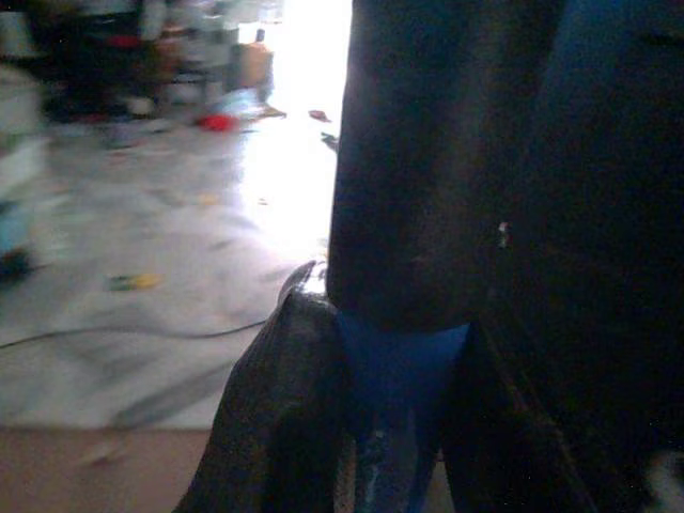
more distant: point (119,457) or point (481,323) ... Point (119,457)
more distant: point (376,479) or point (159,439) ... Point (159,439)
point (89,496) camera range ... 0.845 m
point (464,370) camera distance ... 0.070 m
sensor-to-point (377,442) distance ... 0.075 m
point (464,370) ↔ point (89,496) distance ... 1.033 m
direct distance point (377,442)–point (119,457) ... 1.038 m
